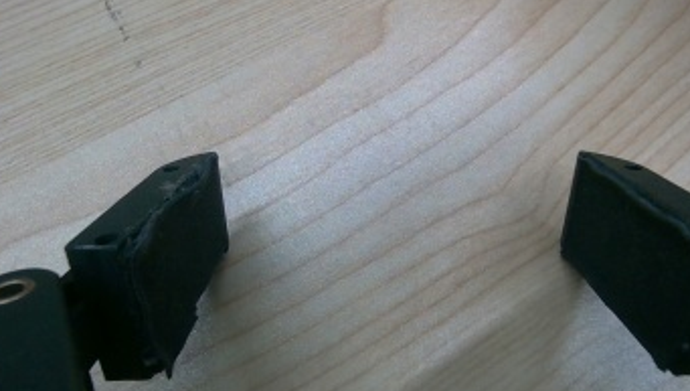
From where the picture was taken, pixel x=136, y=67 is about 124 mm away.
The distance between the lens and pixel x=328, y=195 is 106 mm.
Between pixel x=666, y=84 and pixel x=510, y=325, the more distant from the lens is pixel x=666, y=84.
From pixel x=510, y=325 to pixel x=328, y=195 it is 50 mm.
